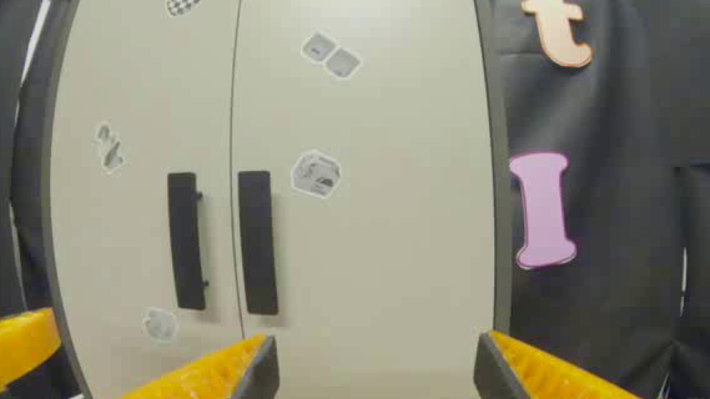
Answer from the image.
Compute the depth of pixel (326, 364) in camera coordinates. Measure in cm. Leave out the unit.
37.2
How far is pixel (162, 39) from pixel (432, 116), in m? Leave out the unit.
0.316
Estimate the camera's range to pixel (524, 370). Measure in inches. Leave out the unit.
4.5
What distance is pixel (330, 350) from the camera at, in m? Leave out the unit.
0.372
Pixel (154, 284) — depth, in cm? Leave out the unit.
38.4
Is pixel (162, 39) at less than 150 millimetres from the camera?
no
